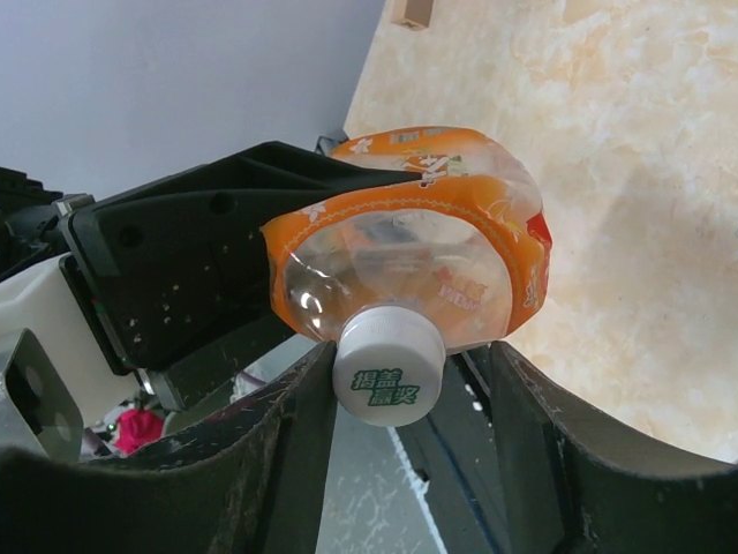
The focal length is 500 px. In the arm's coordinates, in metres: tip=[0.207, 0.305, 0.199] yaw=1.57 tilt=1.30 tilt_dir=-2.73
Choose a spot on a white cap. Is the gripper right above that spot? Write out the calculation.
White cap: pixel (389, 366)
Going straight down, the gripper lands at: (718, 364)
Error right in the image ~ 0.013 m (measured parallel to the ground, though from here the point appears left of the landing spot)
Error up in the image ~ -0.006 m
Image right, in the arm's axes = (cos(yaw), sin(yaw)) = (cos(1.57), sin(1.57)) = (0.001, 1.000)
Image up, in the arm's axes = (-sin(yaw), cos(yaw)) = (-1.000, 0.001)
Move = error right * image right + error up * image up = 0.013 * (0.001, 1.000) + (-0.006) * (-1.000, 0.001) = (0.006, 0.013) m
Goal = tip + move = (0.207, 0.305) + (0.006, 0.013) = (0.213, 0.318) m
Length of the move = sqrt(0.006**2 + 0.013**2) = 0.014 m
Lined up (within 0.02 m)? 0.014 < 0.02, so yes
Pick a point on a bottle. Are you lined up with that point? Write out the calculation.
Bottle: pixel (408, 260)
Going straight down, the gripper lands at: (718, 364)
Error right in the image ~ -0.009 m
Error up in the image ~ 0.030 m
Image right, in the arm's axes = (cos(yaw), sin(yaw)) = (cos(1.57), sin(1.57)) = (0.001, 1.000)
Image up, in the arm's axes = (-sin(yaw), cos(yaw)) = (-1.000, 0.001)
Move = error right * image right + error up * image up = -0.009 * (0.001, 1.000) + 0.030 * (-1.000, 0.001) = (-0.030, -0.009) m
Goal = tip + move = (0.207, 0.305) + (-0.030, -0.009) = (0.177, 0.296) m
Length of the move = sqrt((-0.030)**2 + (-0.009)**2) = 0.031 m
Lined up (within 0.02 m)? 0.031 >= 0.02, so no
